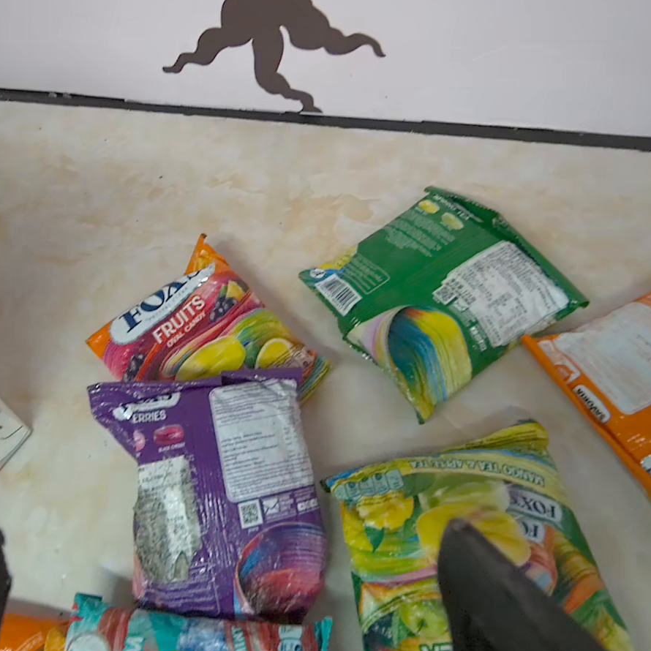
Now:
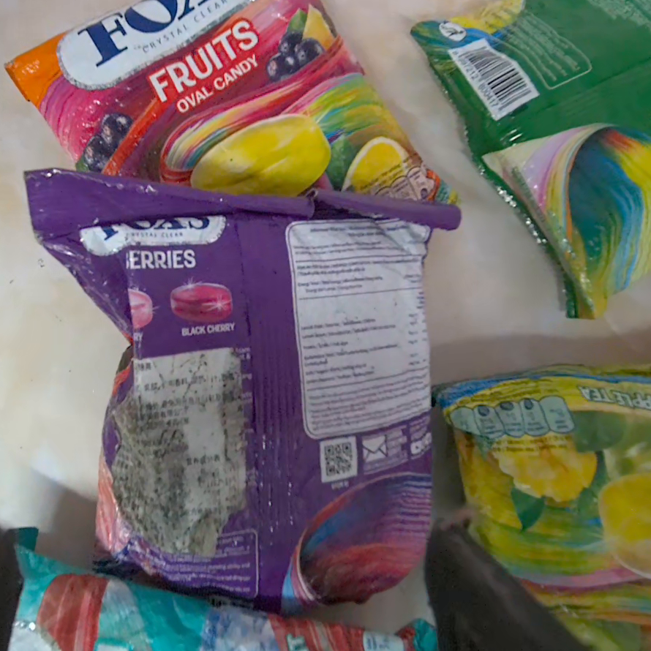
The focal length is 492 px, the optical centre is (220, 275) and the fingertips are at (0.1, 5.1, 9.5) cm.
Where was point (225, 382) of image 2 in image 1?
[182, 474]
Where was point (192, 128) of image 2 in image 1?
[174, 353]
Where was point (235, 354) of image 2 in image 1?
[186, 458]
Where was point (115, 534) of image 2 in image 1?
[140, 586]
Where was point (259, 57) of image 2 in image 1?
[205, 311]
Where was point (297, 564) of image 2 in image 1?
[238, 586]
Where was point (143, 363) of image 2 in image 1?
[140, 468]
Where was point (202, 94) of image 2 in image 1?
[179, 335]
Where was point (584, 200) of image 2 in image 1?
[399, 350]
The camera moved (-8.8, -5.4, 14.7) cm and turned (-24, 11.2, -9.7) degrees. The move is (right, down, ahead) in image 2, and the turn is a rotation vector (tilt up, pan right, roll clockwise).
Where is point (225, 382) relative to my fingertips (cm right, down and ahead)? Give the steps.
Match in image 1: (182, 474)
Lens distortion: small
Without the rotation = (182, 474) rotated by (24, -11.2, 9.7) degrees = (73, 245)
Parallax in x = 73 - 225 = -152 px
Pixels from centre = 73 - 220 = -147 px
Depth = (focal length * move right - pixels from centre * move ahead) / parallax = (492 * (-8.8) - (-147) * 14.7) / (-152) = (-4329.6 - (-2160.9)) / (-152) = -2168.7 / (-152) = 14.3 cm
Right of the camera ~ 0.1 cm
Down from the camera ~ 2.9 cm
Offset = (right, down, depth) - fingertips = (0.1, 2.9, 14.3) - (0.1, 5.1, 9.5) = (0.0, -2.2, 4.8) cm
Is that point where the fingertips would close? no
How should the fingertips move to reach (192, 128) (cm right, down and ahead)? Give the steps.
Match in image 1: (174, 353)
Lens distortion: small
Without the rotation = (174, 353) rotated by (24, -11.2, 9.7) degrees = (75, 124)
Parallax in x = 75 - 192 = -117 px
Pixels from centre = 75 - 220 = -145 px
Depth = (focal length * move right - pixels from centre * move ahead) / parallax = (492 * (-8.8) - (-145) * 14.7) / (-117) = (-4329.6 - (-2131.5)) / (-117) = -2198.1 / (-117) = 18.8 cm
Right of the camera ~ -1.1 cm
Down from the camera ~ -5.2 cm
Offset = (right, down, depth) - fingertips = (-1.1, -5.2, 18.8) - (0.1, 5.1, 9.5) = (-1.2, -10.3, 9.3) cm
Is that point where the fingertips would close? no
